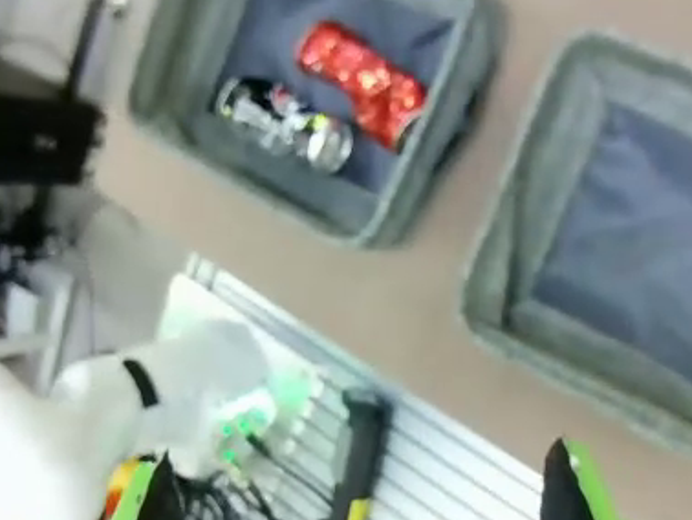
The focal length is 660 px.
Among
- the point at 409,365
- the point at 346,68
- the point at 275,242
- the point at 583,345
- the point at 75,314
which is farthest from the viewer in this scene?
the point at 75,314

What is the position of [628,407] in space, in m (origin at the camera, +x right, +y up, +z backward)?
(0.185, -0.094, -0.405)

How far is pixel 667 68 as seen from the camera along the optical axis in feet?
1.283

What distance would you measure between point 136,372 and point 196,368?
0.091 m

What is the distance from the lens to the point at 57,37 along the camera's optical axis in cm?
212.6

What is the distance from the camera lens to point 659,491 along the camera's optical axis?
45.8 cm

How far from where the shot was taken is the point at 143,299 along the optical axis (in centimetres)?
194.9

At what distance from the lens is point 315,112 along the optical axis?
22.58 inches

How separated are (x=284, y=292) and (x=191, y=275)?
284 mm

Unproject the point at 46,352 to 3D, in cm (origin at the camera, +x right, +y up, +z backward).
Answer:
(-104.0, -31.4, -217.4)

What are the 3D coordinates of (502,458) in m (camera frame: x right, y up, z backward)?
(0.163, -0.204, -0.666)

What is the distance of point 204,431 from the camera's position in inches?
28.69

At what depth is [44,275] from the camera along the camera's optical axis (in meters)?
2.179

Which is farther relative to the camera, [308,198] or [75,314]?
[75,314]

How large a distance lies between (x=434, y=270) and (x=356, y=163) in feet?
0.367

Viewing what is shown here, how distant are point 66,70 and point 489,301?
201.2 cm

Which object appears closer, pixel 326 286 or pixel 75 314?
pixel 326 286

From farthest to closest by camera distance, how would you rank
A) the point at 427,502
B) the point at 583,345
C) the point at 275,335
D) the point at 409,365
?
1. the point at 275,335
2. the point at 427,502
3. the point at 409,365
4. the point at 583,345

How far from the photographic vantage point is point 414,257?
55.2 centimetres

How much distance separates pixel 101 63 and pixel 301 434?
1655 millimetres

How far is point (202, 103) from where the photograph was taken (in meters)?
0.643

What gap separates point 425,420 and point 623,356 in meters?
0.293

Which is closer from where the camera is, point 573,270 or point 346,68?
point 573,270
